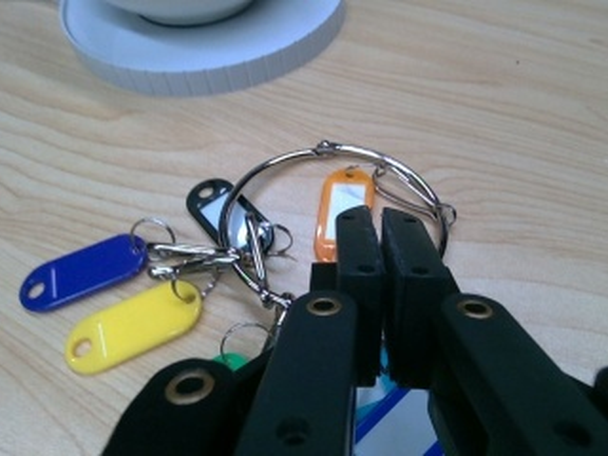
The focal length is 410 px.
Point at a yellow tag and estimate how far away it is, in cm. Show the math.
Position in the image: (135, 325)
Edges: (67, 357), (200, 295)
Size in pixels = √((200 − 67)² + (357 − 295)²) = 147 px
Real size ≈ 4.8 cm
Distance from the camera = focal length × real size ÷ size in pixels = 410 × 4.8 ÷ 147 = 13.4 cm
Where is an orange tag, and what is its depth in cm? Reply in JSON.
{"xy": [348, 189], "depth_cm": 17.5}
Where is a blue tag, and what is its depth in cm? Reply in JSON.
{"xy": [97, 266], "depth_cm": 15.6}
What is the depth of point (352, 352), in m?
0.062
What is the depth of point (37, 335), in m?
0.146
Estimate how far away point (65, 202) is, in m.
0.178
